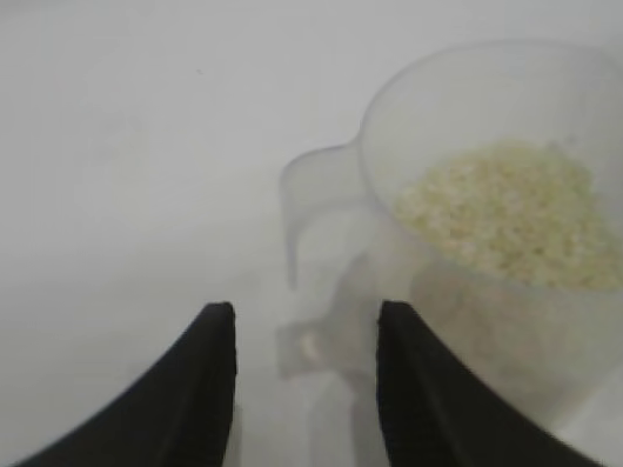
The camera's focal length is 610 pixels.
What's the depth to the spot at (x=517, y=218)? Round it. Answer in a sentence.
It's about 15 centimeters away.
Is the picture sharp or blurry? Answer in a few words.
Blurry and soft
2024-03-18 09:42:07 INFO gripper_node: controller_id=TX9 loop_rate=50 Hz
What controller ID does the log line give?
The controller ID in the log line is TX9.
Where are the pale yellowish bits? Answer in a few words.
Inside the clear cup
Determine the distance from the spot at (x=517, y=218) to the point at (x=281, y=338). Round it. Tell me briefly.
Around 8 centimeters.
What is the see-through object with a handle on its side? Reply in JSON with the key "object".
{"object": "clear measuring cup"}
